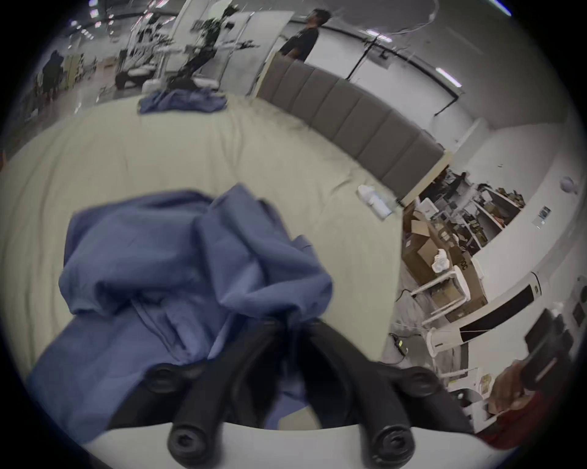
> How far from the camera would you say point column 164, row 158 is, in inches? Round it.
9 inches
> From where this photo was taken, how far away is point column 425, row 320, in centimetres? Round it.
116 centimetres
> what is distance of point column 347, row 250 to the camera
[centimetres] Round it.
31 centimetres
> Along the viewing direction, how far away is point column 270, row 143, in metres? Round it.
0.45 metres
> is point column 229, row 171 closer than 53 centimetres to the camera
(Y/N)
Y
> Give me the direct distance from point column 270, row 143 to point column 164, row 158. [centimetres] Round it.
30 centimetres
